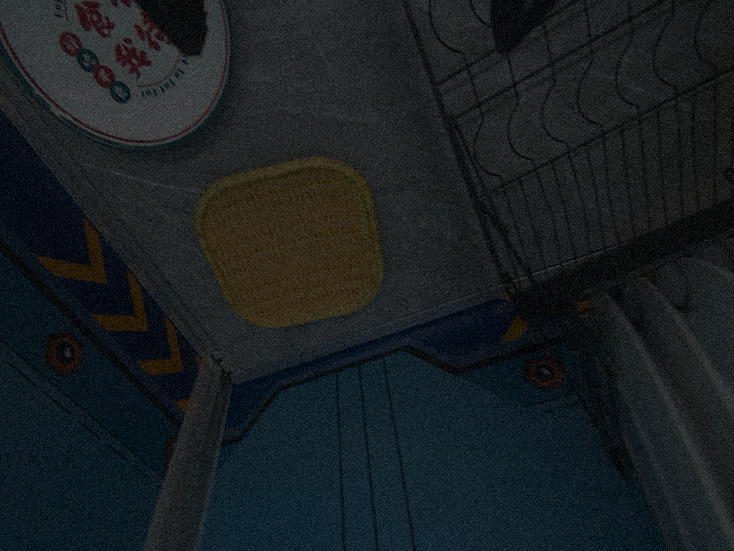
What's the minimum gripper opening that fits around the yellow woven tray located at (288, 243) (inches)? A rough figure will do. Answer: 8 inches
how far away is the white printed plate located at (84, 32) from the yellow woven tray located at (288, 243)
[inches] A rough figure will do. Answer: 11 inches
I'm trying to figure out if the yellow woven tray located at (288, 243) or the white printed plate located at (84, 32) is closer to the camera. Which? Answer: The white printed plate
